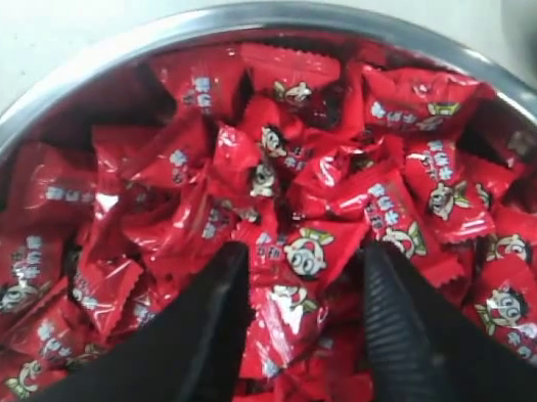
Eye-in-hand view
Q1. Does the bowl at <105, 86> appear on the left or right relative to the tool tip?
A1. Left.

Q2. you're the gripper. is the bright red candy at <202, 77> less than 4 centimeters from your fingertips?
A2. Nope.

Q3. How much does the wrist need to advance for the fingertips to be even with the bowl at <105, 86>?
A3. About 4.9 centimeters.

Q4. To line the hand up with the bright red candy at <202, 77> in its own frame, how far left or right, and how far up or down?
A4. 3.3 centimeters to the left and 3.6 centimeters up.

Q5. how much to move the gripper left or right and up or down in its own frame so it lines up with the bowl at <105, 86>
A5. 6.1 centimeters to the left and 3.4 centimeters up.

